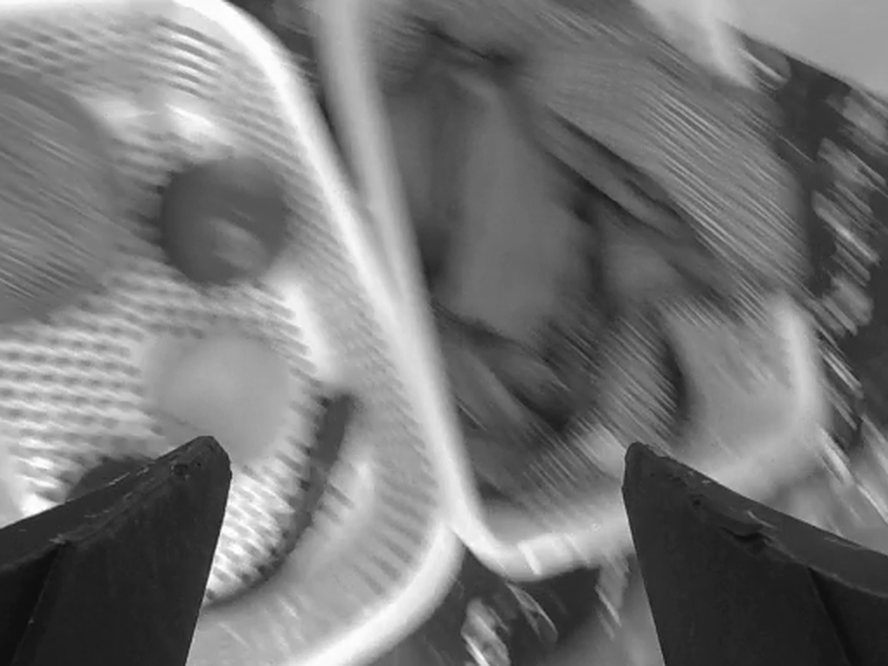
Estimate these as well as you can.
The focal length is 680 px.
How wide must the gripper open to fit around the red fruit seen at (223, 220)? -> about 0.077 m
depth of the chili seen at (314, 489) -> about 0.400 m
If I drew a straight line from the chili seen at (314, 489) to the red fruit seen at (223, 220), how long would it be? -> about 0.161 m
